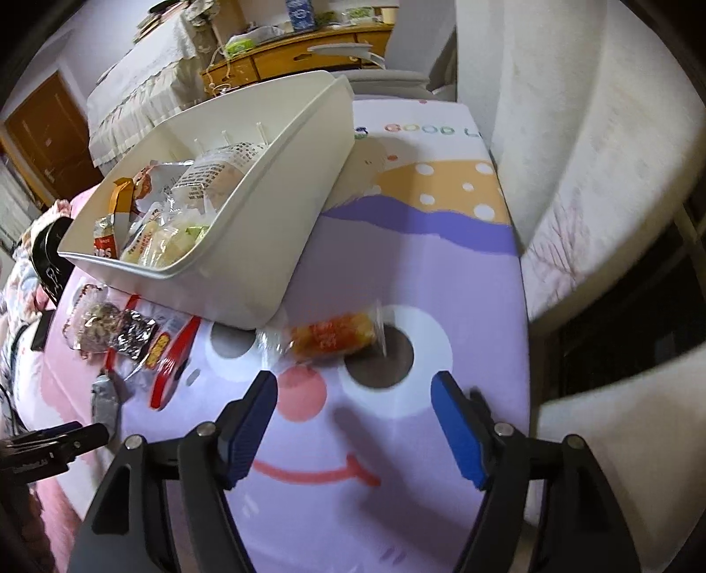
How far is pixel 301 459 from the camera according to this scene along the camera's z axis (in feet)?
0.443

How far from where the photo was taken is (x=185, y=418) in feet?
0.503

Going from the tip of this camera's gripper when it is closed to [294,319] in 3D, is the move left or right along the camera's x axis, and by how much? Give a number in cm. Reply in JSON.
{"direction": "left", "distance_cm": 4.0}

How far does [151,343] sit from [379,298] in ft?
0.590

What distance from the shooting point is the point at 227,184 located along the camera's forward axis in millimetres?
209

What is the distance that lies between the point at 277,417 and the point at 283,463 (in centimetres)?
2.9

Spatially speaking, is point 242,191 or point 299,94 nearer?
point 242,191

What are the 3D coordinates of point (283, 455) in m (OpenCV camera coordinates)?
(-0.041, 0.090, 0.137)

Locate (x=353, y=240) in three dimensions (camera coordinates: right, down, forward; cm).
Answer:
(0.0, -4.7, 19.9)

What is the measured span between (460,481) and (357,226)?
0.190 m

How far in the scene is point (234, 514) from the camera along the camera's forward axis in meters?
0.120

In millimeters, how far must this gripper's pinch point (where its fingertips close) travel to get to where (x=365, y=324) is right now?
33

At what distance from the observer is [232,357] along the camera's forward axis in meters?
0.170

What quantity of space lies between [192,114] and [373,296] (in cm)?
35.6

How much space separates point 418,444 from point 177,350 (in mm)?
178

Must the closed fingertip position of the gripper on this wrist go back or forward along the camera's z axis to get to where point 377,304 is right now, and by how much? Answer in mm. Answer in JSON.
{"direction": "forward", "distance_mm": 43}

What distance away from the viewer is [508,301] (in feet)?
0.522

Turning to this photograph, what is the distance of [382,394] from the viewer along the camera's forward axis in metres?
0.147

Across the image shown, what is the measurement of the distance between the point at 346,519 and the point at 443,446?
0.069 meters

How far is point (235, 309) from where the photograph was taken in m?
0.146

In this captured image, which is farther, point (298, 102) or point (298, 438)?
point (298, 102)

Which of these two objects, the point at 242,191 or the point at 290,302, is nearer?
the point at 242,191

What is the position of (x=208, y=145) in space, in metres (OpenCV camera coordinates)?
(-0.214, -0.231, 0.303)

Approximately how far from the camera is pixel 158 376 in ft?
0.522

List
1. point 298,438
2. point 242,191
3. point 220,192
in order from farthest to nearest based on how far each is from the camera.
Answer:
point 220,192 → point 298,438 → point 242,191

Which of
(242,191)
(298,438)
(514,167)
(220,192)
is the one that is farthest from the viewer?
(220,192)

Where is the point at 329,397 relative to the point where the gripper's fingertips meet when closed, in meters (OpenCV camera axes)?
(-0.015, 0.019, 0.021)
